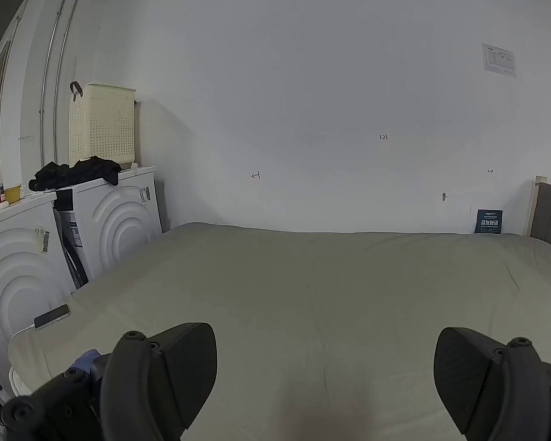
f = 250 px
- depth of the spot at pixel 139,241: 1208 mm.
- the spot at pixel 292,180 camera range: 1230 mm.
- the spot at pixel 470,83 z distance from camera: 823 mm.
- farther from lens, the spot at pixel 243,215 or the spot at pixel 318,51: The spot at pixel 243,215.
